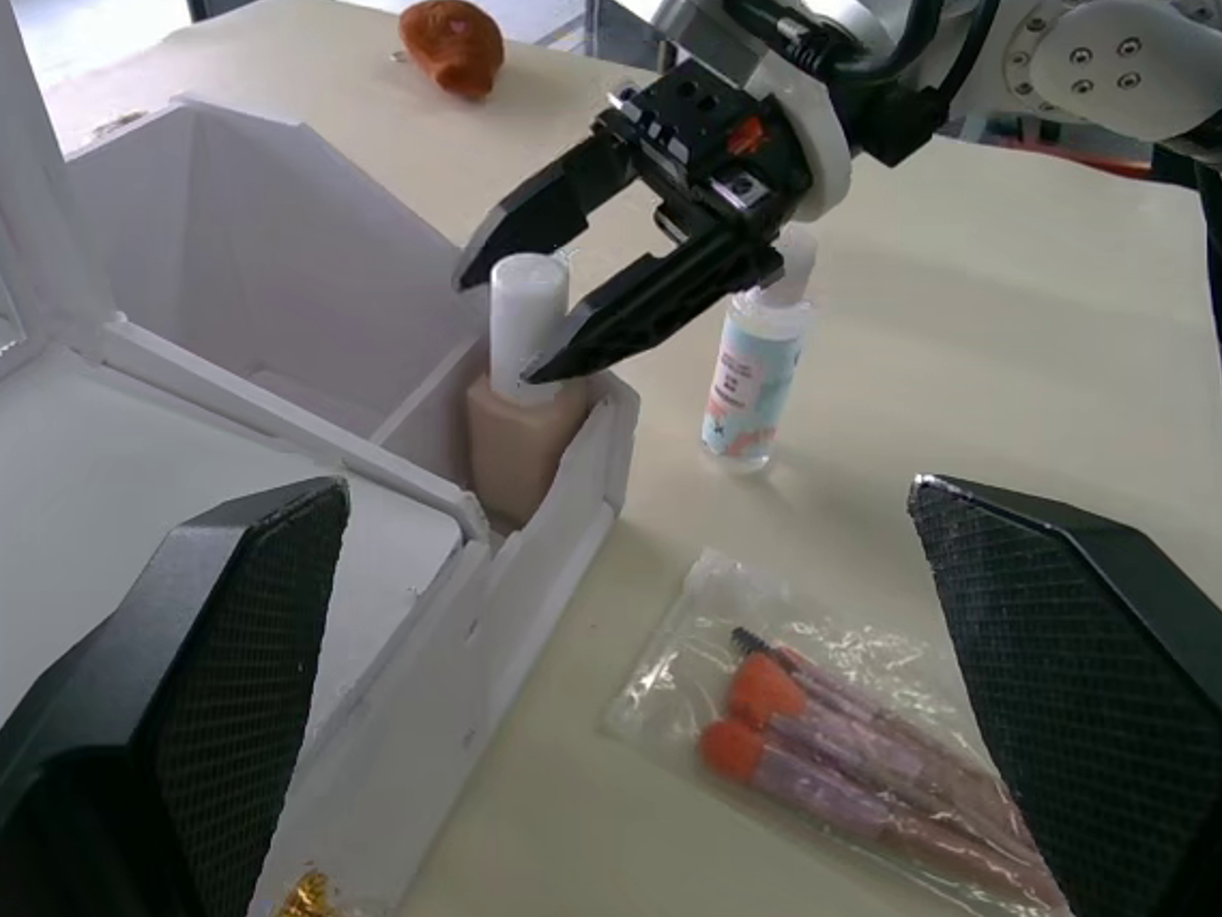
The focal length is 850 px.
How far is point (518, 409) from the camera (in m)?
0.275
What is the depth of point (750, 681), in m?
0.292
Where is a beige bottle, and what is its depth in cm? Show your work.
Location: (522, 424)
Endpoints: (479, 380), (586, 402)
Size in pixels = sqrt((586 - 479)^2 + (402 - 380)^2) = 109 px
Real size: about 3.7 cm
Depth = focal length * real size / size in pixels = 850 * 3.7 / 109 = 28.9 cm
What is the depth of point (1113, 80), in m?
0.250
